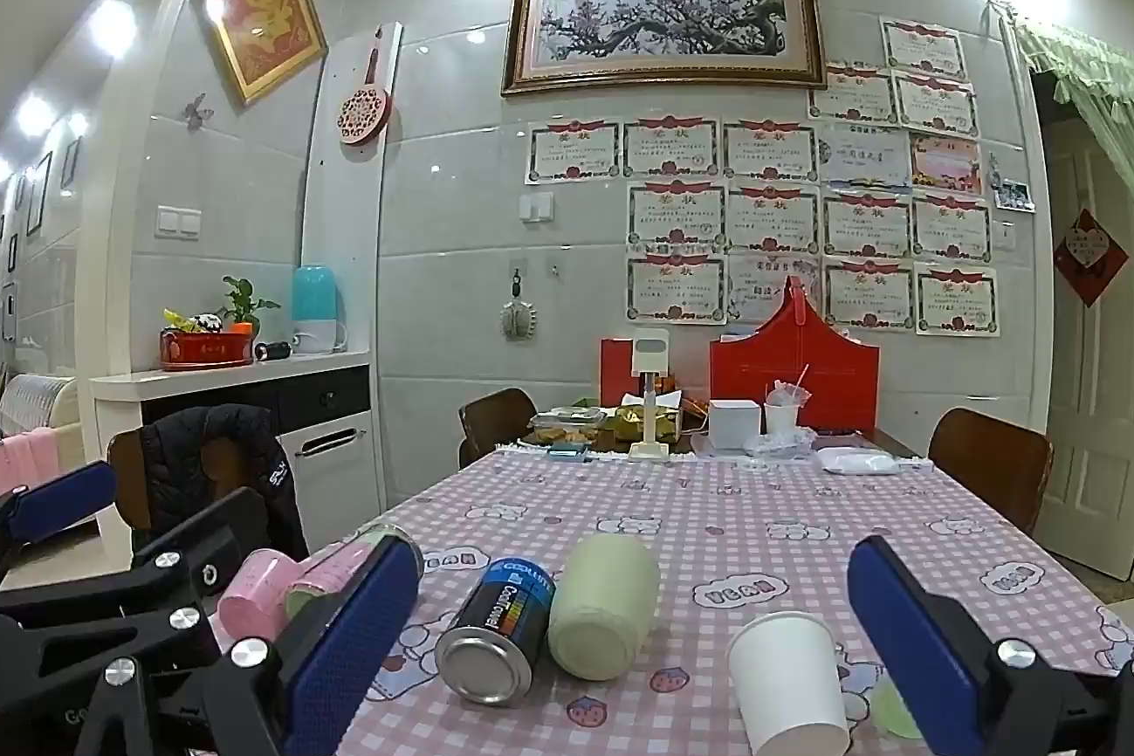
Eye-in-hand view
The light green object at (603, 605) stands 7.5 cm high.
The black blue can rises 6.5 cm from the table.
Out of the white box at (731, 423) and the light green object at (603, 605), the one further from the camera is the white box.
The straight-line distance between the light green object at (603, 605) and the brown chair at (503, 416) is 91.4 cm.
